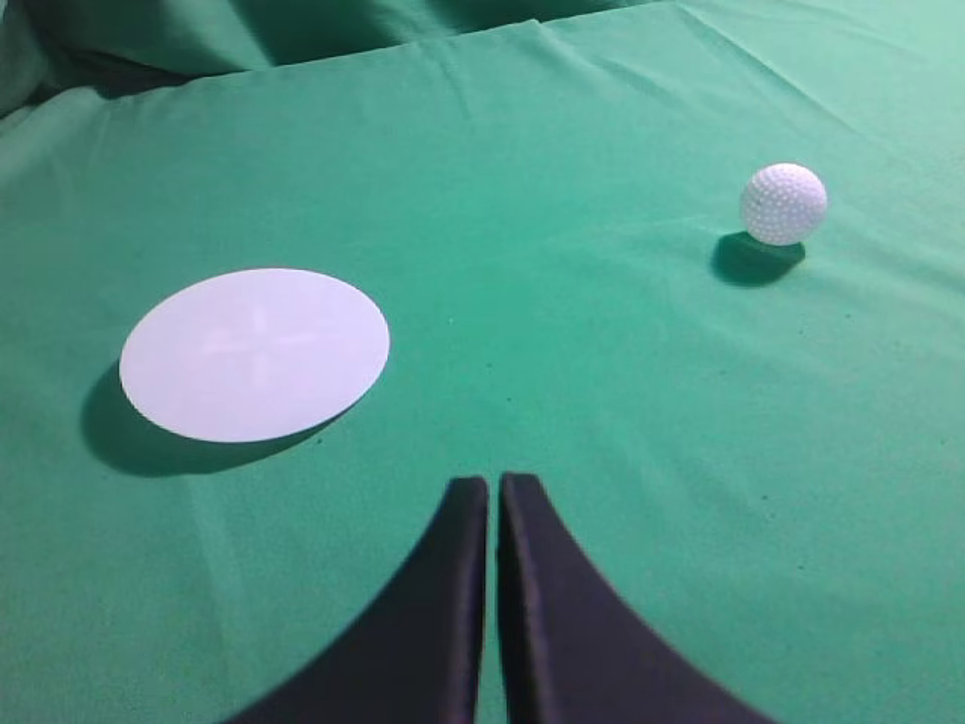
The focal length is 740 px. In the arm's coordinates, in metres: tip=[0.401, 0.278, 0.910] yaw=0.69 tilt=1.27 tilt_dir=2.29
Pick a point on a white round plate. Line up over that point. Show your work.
White round plate: pixel (254, 355)
Where the gripper would land: below the picture
Offset right in the picture ≈ -0.119 m
Offset up in the picture ≈ 0.185 m
Picture right, in the arm's axes = (cos(yaw), sin(yaw)) = (cos(0.69), sin(0.69)) = (0.771, 0.637)
Picture up, in the arm's axes = (-sin(yaw), cos(yaw)) = (-0.637, 0.771)
Move = offset right × picture right + offset up × picture up = -0.119 × (0.771, 0.637) + 0.185 × (-0.637, 0.771) = (-0.210, 0.067) m
New position = tip + move = (0.401, 0.278) + (-0.210, 0.067) = (0.191, 0.345) m
Distance to move = √((-0.210)² + 0.067²) = 0.220 m
Already lined up (within 0.02 m)? 0.220 ≥ 0.02, so no
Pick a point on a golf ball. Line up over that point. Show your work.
Golf ball: pixel (783, 204)
Where the gripper would land: below the picture
Offset right in the picture ≈ 0.130 m
Offset up in the picture ≈ 0.241 m
Picture right, in the arm's axes = (cos(yaw), sin(yaw)) = (cos(0.69), sin(0.69)) = (0.771, 0.637)
Picture up, in the arm's axes = (-sin(yaw), cos(yaw)) = (-0.637, 0.771)
Move = offset right × picture right + offset up × picture up = 0.130 × (0.771, 0.637) + 0.241 × (-0.637, 0.771) = (-0.053, 0.269) m
New position = tip + move = (0.401, 0.278) + (-0.053, 0.269) = (0.348, 0.547) m
Distance to move = √((-0.053)² + 0.269²) = 0.274 m
Already lined up (within 0.02 m)? 0.274 ≥ 0.02, so no
